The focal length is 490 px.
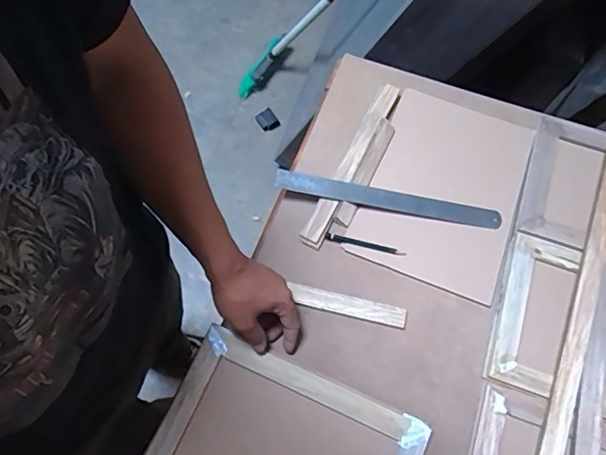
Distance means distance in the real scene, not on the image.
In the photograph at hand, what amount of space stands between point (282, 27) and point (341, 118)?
118.7 cm

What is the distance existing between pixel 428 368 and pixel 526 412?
122 mm

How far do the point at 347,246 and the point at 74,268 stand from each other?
420 millimetres

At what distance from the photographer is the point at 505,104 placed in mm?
798

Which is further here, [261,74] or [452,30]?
[261,74]

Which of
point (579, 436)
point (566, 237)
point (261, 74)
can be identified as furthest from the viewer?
point (261, 74)

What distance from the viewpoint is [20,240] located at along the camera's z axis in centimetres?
27.7

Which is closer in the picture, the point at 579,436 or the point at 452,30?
the point at 579,436

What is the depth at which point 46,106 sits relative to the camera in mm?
266

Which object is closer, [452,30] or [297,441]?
[297,441]

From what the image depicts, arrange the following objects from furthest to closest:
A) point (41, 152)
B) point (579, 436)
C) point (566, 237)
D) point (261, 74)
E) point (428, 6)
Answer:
point (261, 74), point (428, 6), point (566, 237), point (579, 436), point (41, 152)

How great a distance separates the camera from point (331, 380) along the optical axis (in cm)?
62.6

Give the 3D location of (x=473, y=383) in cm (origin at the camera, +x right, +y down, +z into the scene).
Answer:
(21.8, 19.9, 63.4)

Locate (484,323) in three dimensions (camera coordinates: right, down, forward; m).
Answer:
(0.241, 0.127, 0.660)

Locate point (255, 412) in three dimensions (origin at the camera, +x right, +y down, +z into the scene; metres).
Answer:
(-0.060, 0.230, 0.610)

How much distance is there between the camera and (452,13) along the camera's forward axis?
879mm

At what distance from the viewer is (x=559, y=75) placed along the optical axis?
3.347 ft

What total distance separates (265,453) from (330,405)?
9.6 centimetres

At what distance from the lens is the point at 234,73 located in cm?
175.2

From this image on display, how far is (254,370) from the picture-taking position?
62.2cm

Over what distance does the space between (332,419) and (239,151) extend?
1143 millimetres

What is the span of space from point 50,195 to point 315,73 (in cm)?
155.5

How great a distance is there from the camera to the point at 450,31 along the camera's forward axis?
0.906 m
